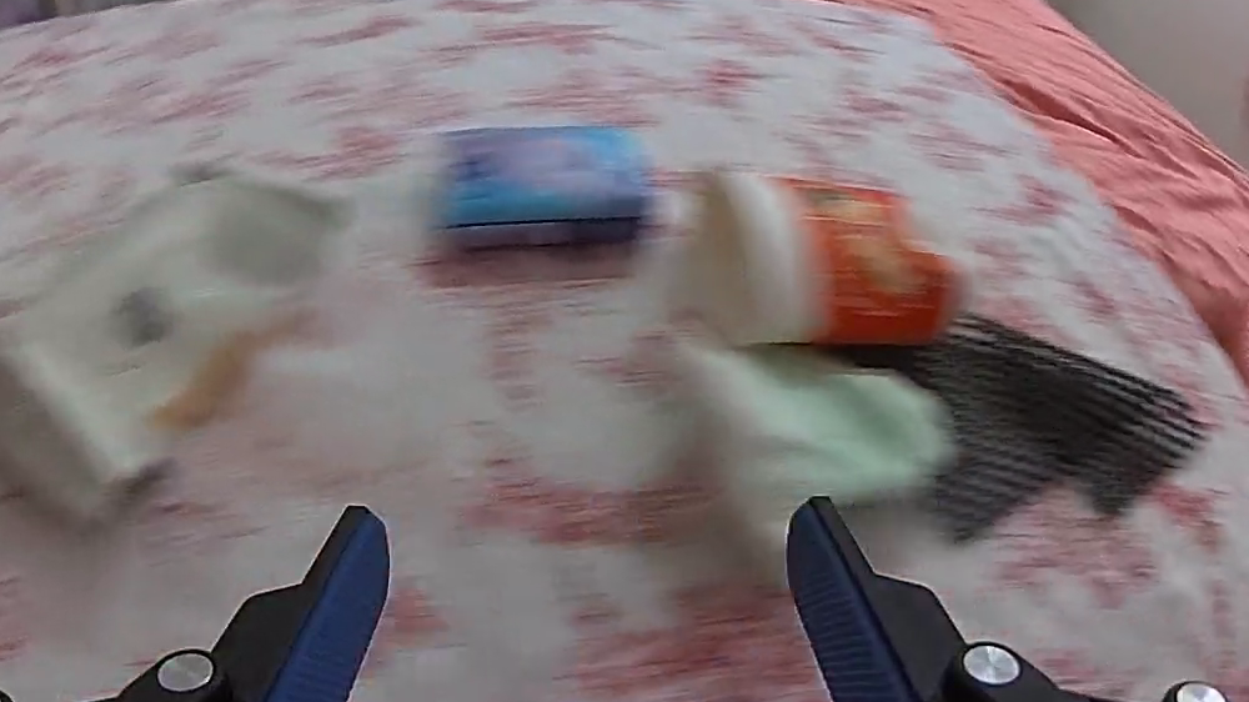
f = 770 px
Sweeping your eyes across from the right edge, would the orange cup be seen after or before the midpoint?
before
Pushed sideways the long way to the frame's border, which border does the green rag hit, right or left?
left
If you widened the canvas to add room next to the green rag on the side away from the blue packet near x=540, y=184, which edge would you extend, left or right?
right
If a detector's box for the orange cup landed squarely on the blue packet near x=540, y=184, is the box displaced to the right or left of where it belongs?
left
